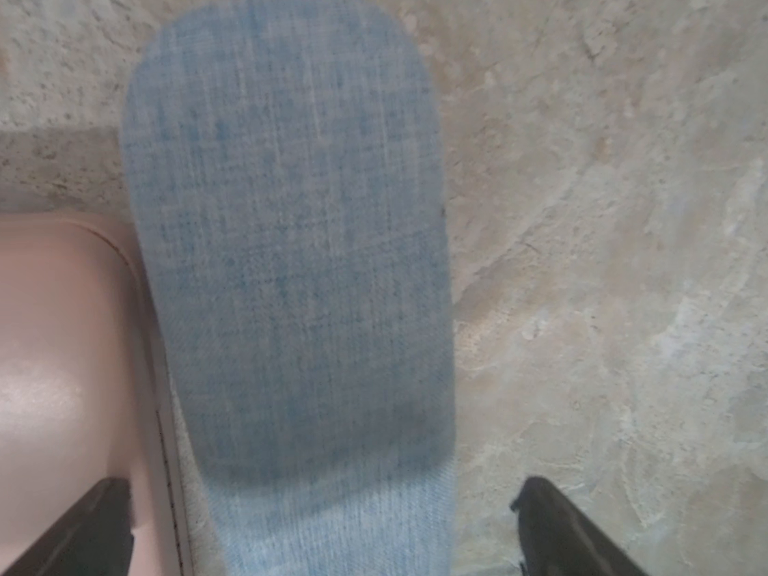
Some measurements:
Which direction along each gripper axis, and how far, to get the fingertips on the light blue case seen at [286, 225] in m? Seen from the gripper's frame, the fingertips reach the light blue case seen at [286, 225] by moving 0.007 m to the left, 0.052 m up and 0.011 m forward.
